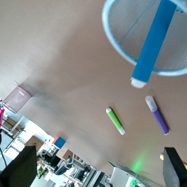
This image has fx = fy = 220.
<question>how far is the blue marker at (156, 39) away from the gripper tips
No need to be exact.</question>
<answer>4 inches.</answer>
